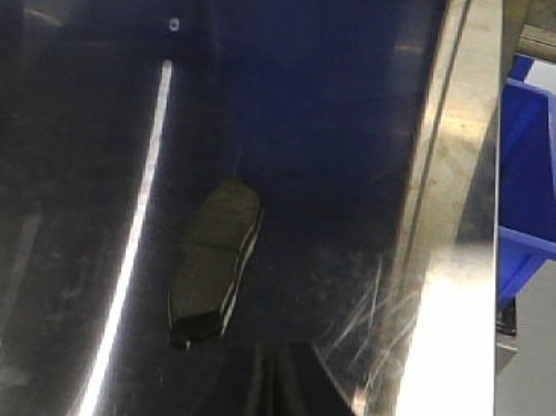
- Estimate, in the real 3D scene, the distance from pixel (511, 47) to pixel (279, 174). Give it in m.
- 0.30 meters
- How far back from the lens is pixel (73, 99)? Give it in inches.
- 19 inches
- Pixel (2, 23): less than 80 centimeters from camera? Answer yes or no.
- yes
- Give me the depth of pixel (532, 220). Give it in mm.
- 1086 millimeters
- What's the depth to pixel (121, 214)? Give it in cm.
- 42 centimeters
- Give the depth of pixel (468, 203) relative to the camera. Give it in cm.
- 44 centimeters
